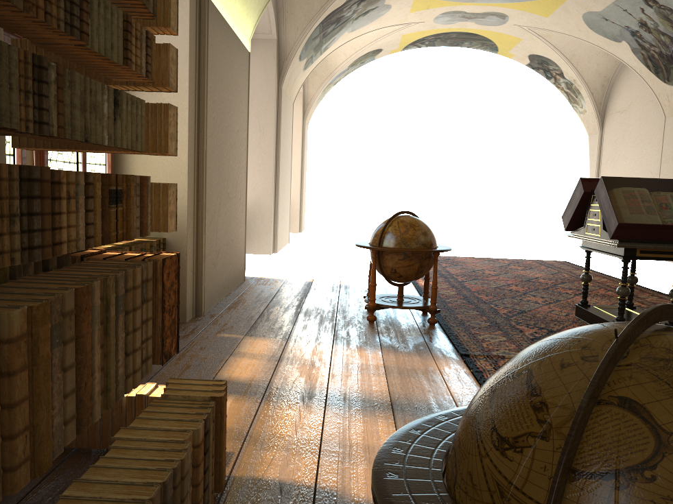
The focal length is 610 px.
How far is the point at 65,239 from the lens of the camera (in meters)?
2.15

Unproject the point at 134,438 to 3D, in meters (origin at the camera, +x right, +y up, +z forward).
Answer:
(-0.88, -0.81, 2.63)

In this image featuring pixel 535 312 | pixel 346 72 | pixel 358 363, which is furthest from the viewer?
pixel 346 72

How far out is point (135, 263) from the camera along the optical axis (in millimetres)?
3040

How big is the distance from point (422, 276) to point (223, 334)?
2723mm

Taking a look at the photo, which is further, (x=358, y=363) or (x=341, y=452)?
(x=358, y=363)

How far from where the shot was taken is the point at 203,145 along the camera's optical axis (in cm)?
762

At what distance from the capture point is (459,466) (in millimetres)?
1417

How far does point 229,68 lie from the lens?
29.3 feet

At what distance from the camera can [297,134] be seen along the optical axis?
22706mm

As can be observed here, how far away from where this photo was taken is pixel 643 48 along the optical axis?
56.5 feet

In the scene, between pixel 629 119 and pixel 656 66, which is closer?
pixel 656 66

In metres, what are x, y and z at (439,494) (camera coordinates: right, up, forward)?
(0.24, -0.56, 1.40)

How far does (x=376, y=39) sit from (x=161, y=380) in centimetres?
1825

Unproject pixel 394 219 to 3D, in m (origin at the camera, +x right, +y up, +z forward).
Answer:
(0.75, 0.43, 7.94)

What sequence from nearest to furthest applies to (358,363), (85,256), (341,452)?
(85,256) < (341,452) < (358,363)

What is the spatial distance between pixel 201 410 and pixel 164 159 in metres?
4.82

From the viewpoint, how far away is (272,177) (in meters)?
15.1

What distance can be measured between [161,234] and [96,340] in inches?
198

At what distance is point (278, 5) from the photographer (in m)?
14.4

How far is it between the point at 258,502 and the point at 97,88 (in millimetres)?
2217

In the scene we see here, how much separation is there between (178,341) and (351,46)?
19.5 meters
